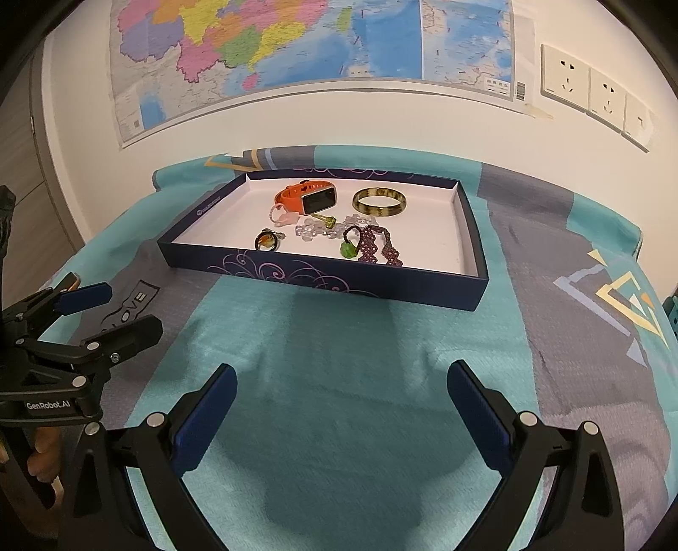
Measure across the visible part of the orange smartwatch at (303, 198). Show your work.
Real size ≈ 6.2 cm
Edges: (283, 206), (335, 187)
Size in pixels = √((335 − 283)² + (206 − 187)²) = 55 px
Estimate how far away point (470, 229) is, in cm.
21.2
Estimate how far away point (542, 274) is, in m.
0.192
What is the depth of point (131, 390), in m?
0.134
